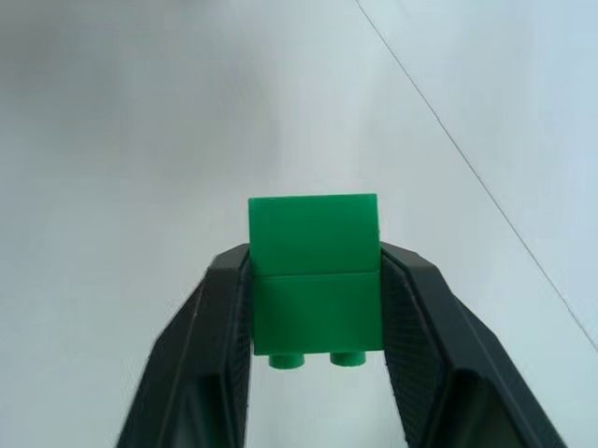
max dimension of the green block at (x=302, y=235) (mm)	30
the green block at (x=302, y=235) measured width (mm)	18
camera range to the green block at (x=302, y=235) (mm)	86
